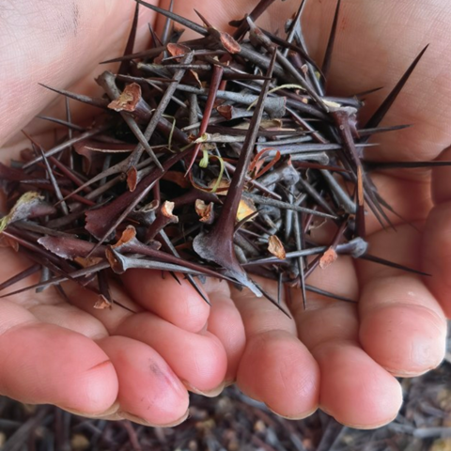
farther from camera (point 411,39 vs point 126,258): point 411,39
the long spike near 393,95 → point 123,377 length: 8.3 centimetres
camera-to-long spike near 393,95 distance: 16.7 centimetres
